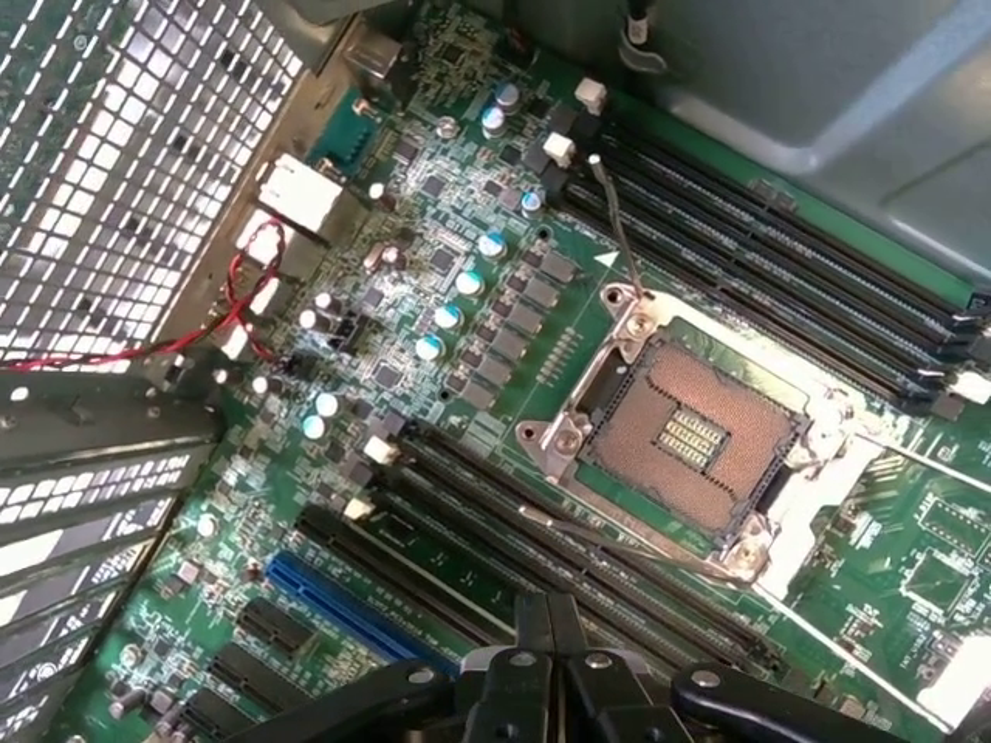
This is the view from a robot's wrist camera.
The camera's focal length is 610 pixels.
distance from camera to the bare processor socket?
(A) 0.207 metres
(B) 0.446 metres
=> (A)
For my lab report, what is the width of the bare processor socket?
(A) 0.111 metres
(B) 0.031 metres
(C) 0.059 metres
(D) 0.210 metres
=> (C)
